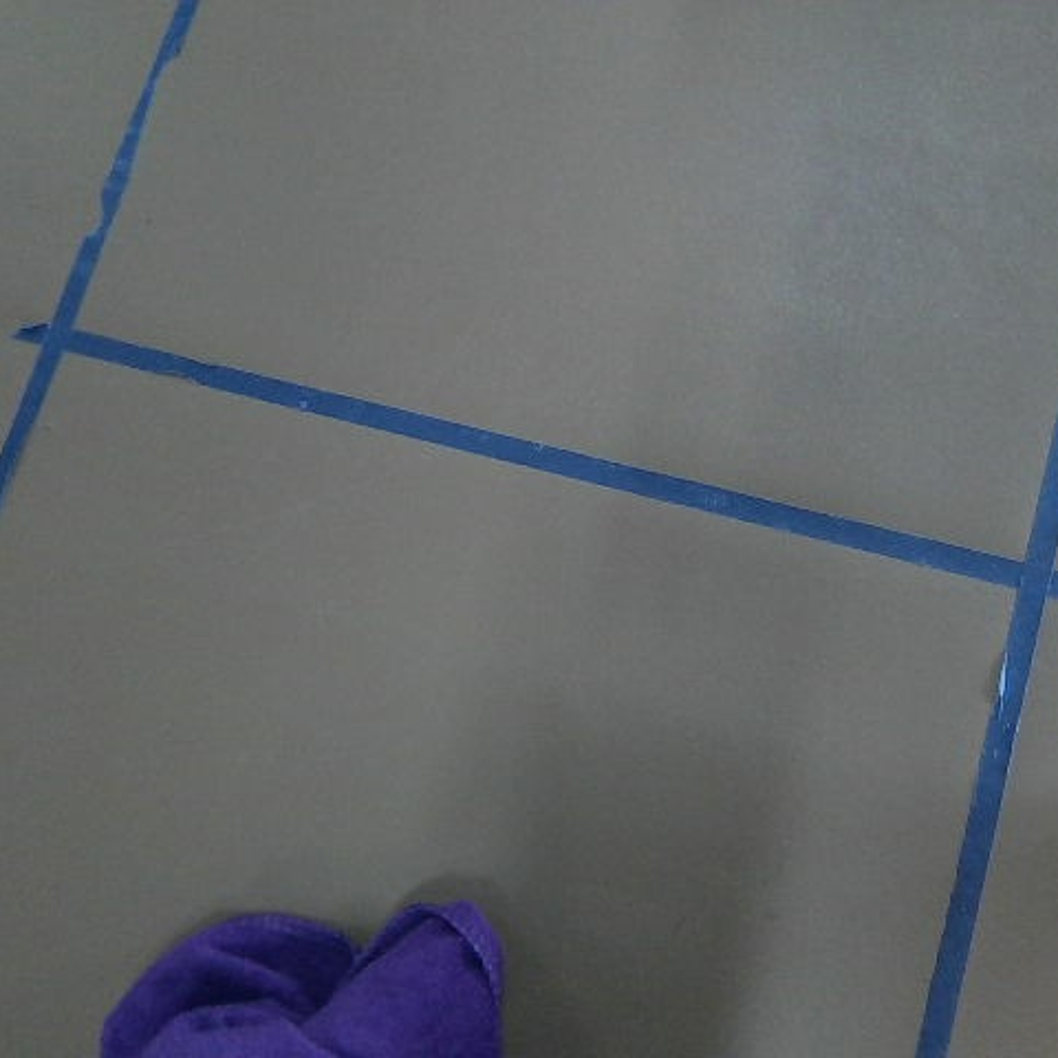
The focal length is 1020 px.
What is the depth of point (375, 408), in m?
0.404
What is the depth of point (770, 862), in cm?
36.3
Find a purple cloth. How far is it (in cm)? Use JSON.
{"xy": [263, 986], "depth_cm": 35.5}
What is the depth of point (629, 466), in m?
0.392
